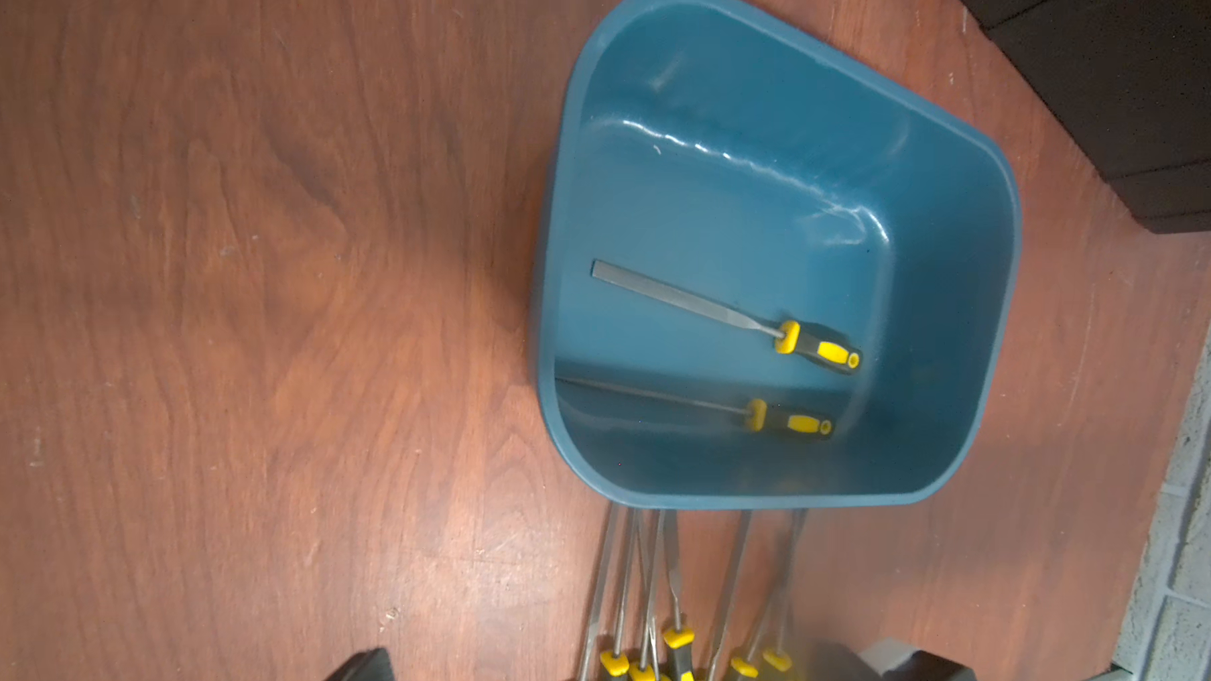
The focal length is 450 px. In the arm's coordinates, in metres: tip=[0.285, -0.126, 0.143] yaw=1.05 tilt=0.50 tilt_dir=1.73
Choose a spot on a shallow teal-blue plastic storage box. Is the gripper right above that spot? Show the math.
Shallow teal-blue plastic storage box: at (754, 173)
Where the gripper would land: (496, 472)
Offset right in the picture: about 0.139 m
Offset up in the picture: about 0.138 m
Picture right, in the arm's axes = (cos(yaw), sin(yaw)) = (cos(1.05), sin(1.05)) = (0.498, 0.867)
Picture up, in the arm's axes = (-sin(yaw), cos(yaw)) = (-0.867, 0.498)
Move = offset right * picture right + offset up * picture up = 0.139 * (0.498, 0.867) + 0.138 * (-0.867, 0.498) = (-0.050, 0.189) m
Target = tip + move = (0.285, -0.126) + (-0.050, 0.189) = (0.235, 0.063) m
Distance to move = sqrt((-0.050)^2 + 0.189^2) = 0.196 m
Lined up (within 0.02 m)? 0.196 >= 0.02, so no
